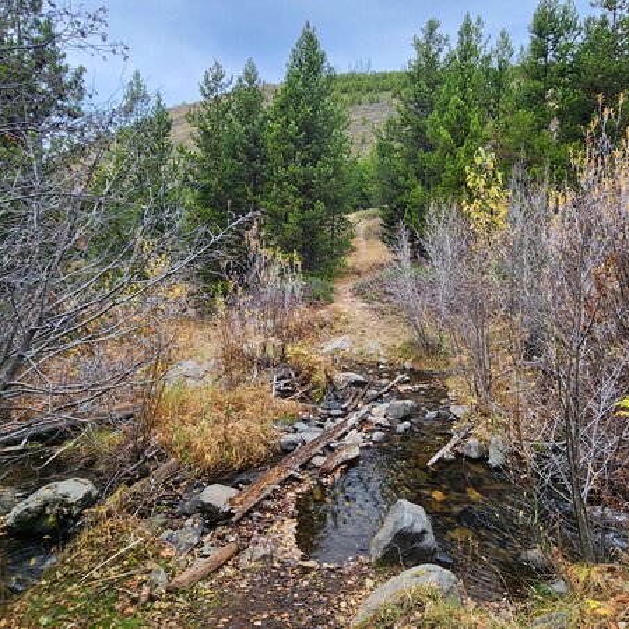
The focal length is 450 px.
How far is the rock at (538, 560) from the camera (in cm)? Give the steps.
Endpoints: (522, 551), (553, 569)
Real size ≈ 29.9 cm
Size in pixels = √((553 - 522)² + (569 - 551)²) = 36 px
Distance = focal length × real size / size in pixels = 450 × 29.9 / 36 = 373.8 cm
